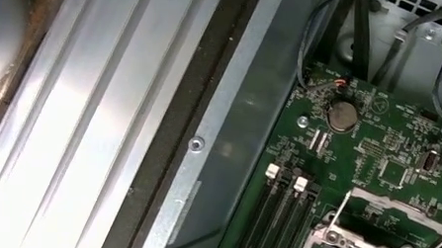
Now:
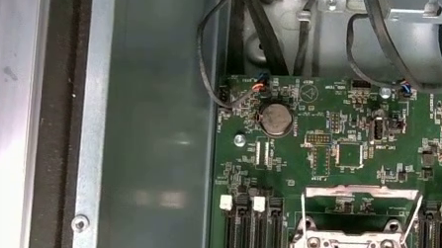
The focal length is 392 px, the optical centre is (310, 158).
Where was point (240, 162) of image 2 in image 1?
[296, 141]
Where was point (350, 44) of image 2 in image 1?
[440, 79]
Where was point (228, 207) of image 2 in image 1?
[272, 176]
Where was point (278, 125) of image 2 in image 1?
[342, 123]
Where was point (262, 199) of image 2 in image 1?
[305, 181]
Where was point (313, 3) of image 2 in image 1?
[414, 27]
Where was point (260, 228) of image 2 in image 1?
[291, 206]
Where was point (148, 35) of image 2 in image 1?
[285, 5]
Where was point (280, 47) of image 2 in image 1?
[369, 54]
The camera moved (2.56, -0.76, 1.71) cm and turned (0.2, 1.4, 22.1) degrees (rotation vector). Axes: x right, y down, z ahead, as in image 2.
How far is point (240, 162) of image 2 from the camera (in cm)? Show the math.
Same point in image 1: (296, 141)
Lens distortion: small
With the camera's turn undone = (296, 141) rotated by (-0.2, -1.4, -22.1) degrees = (282, 151)
Shift in x = 282 - 240 = 42 px
Pixels from centre = 282 - 310 = -28 px
Depth = (focal length × move right - pixels from centre × move ahead) / shift = (392 × 2.56 - (-28) × 1.71) / 42 = (1003.52 - (-47.88)) / 42 = 1051.4 / 42 = 25.0 cm
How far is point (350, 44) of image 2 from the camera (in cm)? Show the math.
Same point in image 1: (440, 79)
Lens distortion: small
With the camera's turn undone = (440, 79) rotated by (-0.2, -1.4, -22.1) degrees = (391, 40)
Shift in x = 391 - 350 = 41 px
Pixels from centre = 391 - 310 = 81 px
Depth = (focal length × move right - pixels from centre × move ahead) / shift = (392 × 2.56 - 81 × 1.71) / 41 = (1003.52 - 138.51) / 41 = 865.01 / 41 = 21.1 cm
